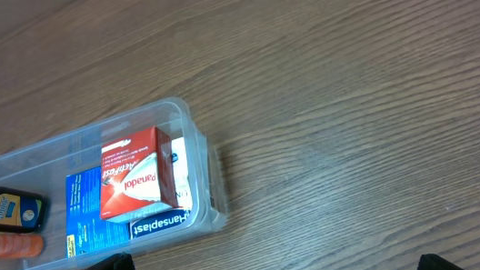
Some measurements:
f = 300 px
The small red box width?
7.2 centimeters

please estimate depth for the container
34.6 centimeters

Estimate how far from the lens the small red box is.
29.5 centimeters

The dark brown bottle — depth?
36.1 centimeters

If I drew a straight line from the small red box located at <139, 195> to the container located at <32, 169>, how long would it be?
16.2 centimeters

